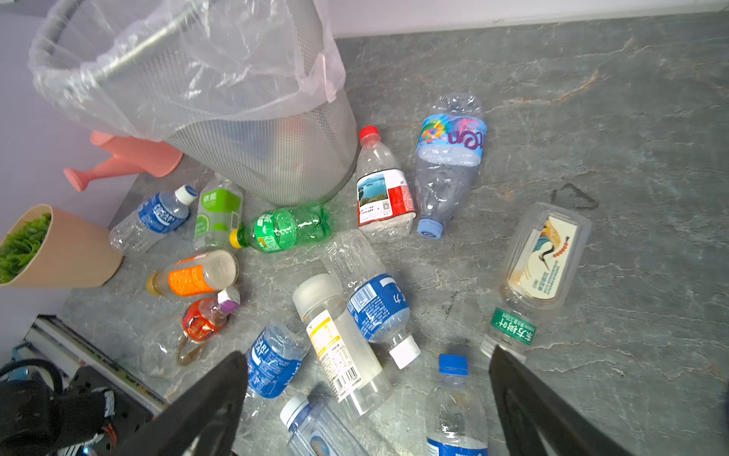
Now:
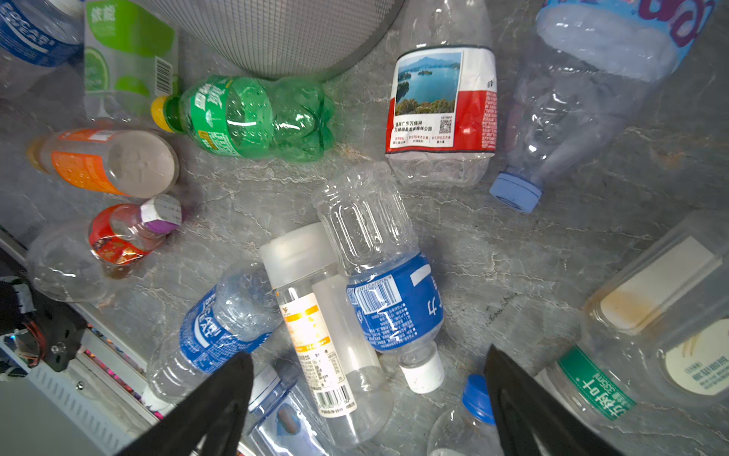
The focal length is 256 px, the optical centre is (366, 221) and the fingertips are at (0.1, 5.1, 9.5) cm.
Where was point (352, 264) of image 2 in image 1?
[346, 285]
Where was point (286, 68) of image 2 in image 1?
[302, 201]
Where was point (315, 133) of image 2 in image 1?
[320, 225]
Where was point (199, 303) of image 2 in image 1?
[255, 341]
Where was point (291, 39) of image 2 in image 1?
[303, 186]
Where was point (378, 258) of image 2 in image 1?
[360, 277]
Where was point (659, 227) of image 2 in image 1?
[515, 228]
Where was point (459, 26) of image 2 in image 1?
[381, 163]
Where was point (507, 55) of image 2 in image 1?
[412, 169]
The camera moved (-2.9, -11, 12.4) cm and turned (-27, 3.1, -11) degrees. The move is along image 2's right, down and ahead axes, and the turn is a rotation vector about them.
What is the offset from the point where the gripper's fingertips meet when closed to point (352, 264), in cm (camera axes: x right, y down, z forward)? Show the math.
Match in image 1: (346, 285)
Lens distortion: small
Corrected for the turn = (346, 285) rotated by (27, -3.1, 11) degrees = (332, 156)
Shift in y = 156 - 264 = -108 px
Pixels from centre = 156 - 221 = -65 px
Depth = (focal length · move down - pixels from centre · move ahead) / shift = (256 · (-11) - (-65) · 12.4) / (-108) = (-2816 - (-806)) / (-108) = -2010 / (-108) = 18.6 cm
Right of the camera ≈ -1.0 cm
Down from the camera ≈ 2.9 cm
From the fingertips = (right, down, depth) - fingertips = (-1.0, 2.9, 18.6) - (0.1, 5.1, 9.5) = (-1.1, -2.2, 9.1) cm
Would the fingertips close on that exact spot? no
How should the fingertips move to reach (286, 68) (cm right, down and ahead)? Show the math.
Match in image 1: (302, 201)
Lens distortion: small, but non-square pixels can throw off triangulation
Depth ≈ 21.2 cm
Right of the camera ≈ -6.7 cm
Down from the camera ≈ -11.8 cm
From the fingertips = (right, down, depth) - fingertips = (-6.7, -11.8, 21.2) - (0.1, 5.1, 9.5) = (-6.8, -16.9, 11.7) cm
Would the fingertips close on that exact spot? no
